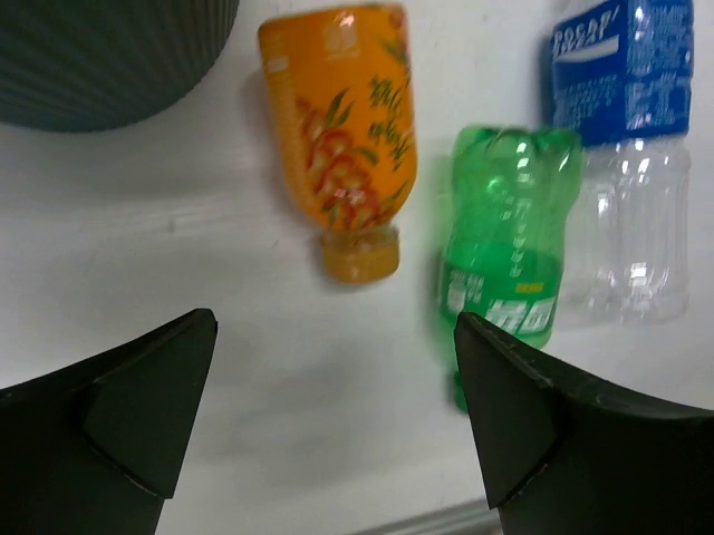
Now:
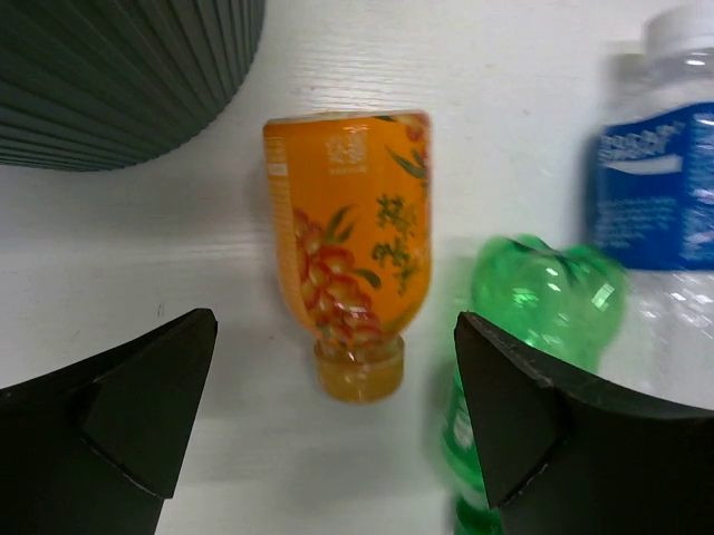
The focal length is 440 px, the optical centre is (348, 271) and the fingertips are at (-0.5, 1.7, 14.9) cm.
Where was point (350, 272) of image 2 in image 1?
[351, 150]
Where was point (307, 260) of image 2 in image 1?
[311, 146]
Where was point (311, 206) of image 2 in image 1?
[312, 93]
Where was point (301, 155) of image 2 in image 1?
[300, 45]
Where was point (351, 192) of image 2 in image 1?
[346, 76]
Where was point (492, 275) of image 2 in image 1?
[469, 161]
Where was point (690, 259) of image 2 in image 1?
[634, 128]
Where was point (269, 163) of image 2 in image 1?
[268, 62]
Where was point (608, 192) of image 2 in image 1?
[560, 82]
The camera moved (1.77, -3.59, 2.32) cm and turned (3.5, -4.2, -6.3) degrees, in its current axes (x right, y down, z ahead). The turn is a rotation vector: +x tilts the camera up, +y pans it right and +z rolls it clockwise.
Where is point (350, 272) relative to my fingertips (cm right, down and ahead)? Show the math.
In image 1: (351, 150)
Lens distortion: small
Without the rotation = (351, 150) rotated by (-3.5, 4.2, 6.3) degrees = (395, 181)
Shift in y = 181 - 272 = -91 px
Pixels from centre = 181 - 271 = -90 px
Depth = (focal length · move down - pixels from centre · move ahead) / shift = (440 · (-3.59) - (-90) · 2.32) / (-91) = (-1579.6 - (-208.8)) / (-91) = -1370.8 / (-91) = 15.1 cm
Right of the camera = (x - centre x) · depth / focal length = (350 - 348) · 15.1 / 440 = 0.1 cm
Down from the camera = (y - centre y) · depth / focal length = (272 - 271) · 15.1 / 440 = 0.0 cm
From the fingertips = (right, down, depth) - fingertips = (0.1, 0.0, 15.1) - (-0.5, 1.7, 14.9) = (0.6, -1.7, 0.2) cm
Between the fingers? maybe
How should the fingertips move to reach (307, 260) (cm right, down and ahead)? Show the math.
In image 1: (311, 146)
Lens distortion: small
Without the rotation = (311, 146) rotated by (-3.5, 4.2, 6.3) degrees = (356, 173)
Shift in y = 173 - 260 = -87 px
Pixels from centre = 173 - 271 = -98 px
Depth = (focal length · move down - pixels from centre · move ahead) / shift = (440 · (-3.59) - (-98) · 2.32) / (-87) = (-1579.6 - (-227.36)) / (-87) = -1352.24 / (-87) = 15.5 cm
Right of the camera = (x - centre x) · depth / focal length = (307 - 348) · 15.5 / 440 = -1.4 cm
Down from the camera = (y - centre y) · depth / focal length = (260 - 271) · 15.5 / 440 = -0.4 cm
From the fingertips = (right, down, depth) - fingertips = (-1.4, -0.4, 15.5) - (-0.5, 1.7, 14.9) = (-0.9, -2.1, 0.6) cm
Between the fingers? no
